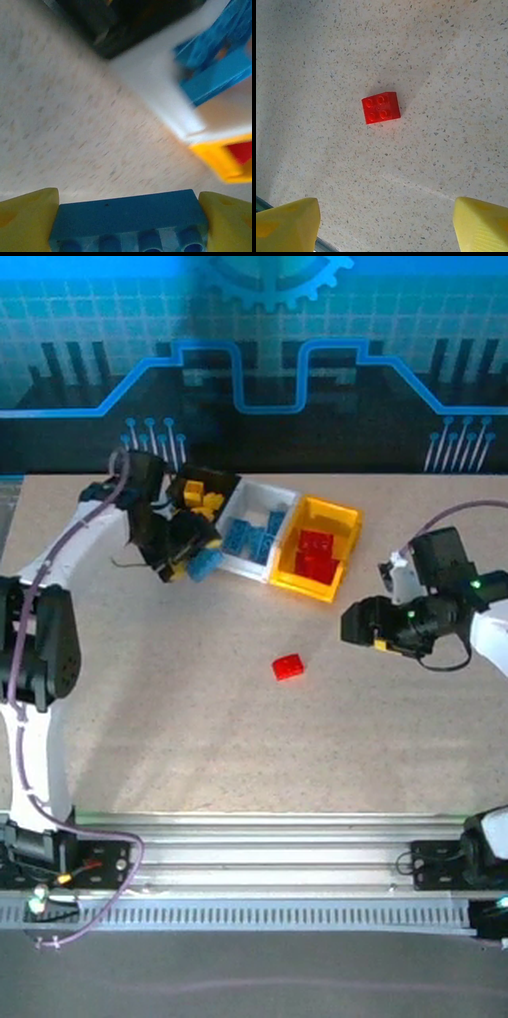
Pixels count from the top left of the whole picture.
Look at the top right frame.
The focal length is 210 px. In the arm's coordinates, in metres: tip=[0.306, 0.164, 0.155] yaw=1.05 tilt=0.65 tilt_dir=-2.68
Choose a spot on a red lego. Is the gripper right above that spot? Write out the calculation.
Red lego: at (381, 107)
Where the gripper would land: (460, 149)
Gap right in the image: about -0.084 m
Gap up in the image: about 0.044 m
Image right, in the arm's axes = (cos(yaw), sin(yaw)) = (cos(1.05), sin(1.05)) = (0.498, 0.867)
Image up, in the arm's axes = (-sin(yaw), cos(yaw)) = (-0.867, 0.498)
Move = gap right * image right + gap up * image up = -0.084 * (0.498, 0.867) + 0.044 * (-0.867, 0.498) = (-0.080, -0.051) m
New position = tip + move = (0.306, 0.164) + (-0.080, -0.051) = (0.226, 0.113) m
Distance to move = sqrt((-0.080)^2 + (-0.051)^2) = 0.095 m
Lined up (within 0.02 m)? 0.095 >= 0.02, so no
